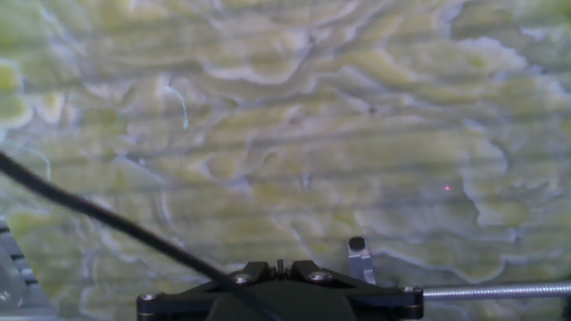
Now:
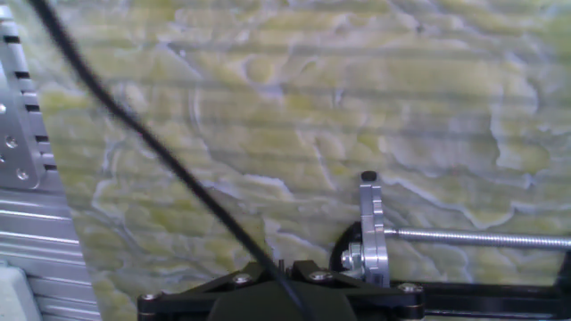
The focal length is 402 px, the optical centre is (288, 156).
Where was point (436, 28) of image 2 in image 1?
[388, 108]
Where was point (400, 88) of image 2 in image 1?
[365, 165]
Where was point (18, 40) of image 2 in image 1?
out of view
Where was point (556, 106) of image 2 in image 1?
[526, 162]
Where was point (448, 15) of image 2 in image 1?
[397, 94]
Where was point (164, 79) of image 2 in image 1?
[128, 188]
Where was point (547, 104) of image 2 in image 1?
[516, 162]
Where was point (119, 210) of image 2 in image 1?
[109, 313]
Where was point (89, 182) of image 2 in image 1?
[73, 291]
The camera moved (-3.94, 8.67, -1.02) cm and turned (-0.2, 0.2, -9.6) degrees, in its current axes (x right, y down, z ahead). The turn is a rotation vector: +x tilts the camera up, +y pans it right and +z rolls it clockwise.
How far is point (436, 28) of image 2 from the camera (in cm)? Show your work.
In image 1: (388, 108)
Lens distortion: small
Corrected for the turn = (388, 108) rotated by (0.2, -0.2, 9.6) degrees = (393, 124)
Disparity in y = 124 − 28 = 96 px
Pixels from centre = 124 − 156 = -32 px
Depth = (focal length × move down − pixels from centre × move ahead) ÷ disparity = (402 × 8.67 − (-32) × (-1.02)) ÷ 96 = (3485.34 − 32.64) ÷ 96 = 3452.7 ÷ 96 = 36.0 cm
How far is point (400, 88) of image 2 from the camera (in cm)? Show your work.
In image 1: (365, 165)
Lens distortion: small
Corrected for the turn = (365, 165) rotated by (0.2, -0.2, 9.6) degrees = (361, 176)
Disparity in y = 176 − 88 = 88 px
Pixels from centre = 176 − 156 = 20 px
Depth = (focal length × move down − pixels from centre × move ahead) ÷ disparity = (402 × 8.67 − 20 × (-1.02)) ÷ 88 = (3485.34 − (-20.4)) ÷ 88 = 3505.74 ÷ 88 = 39.8 cm
